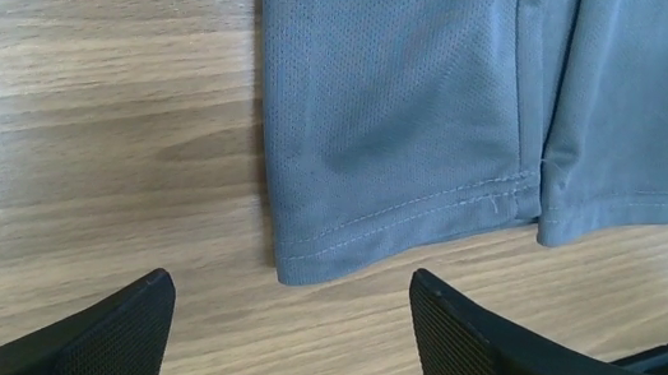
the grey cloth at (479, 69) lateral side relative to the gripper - Right.
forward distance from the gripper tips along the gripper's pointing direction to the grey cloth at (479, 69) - 3 inches.
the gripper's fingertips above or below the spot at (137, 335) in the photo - Above.
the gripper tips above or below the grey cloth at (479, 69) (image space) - Below.
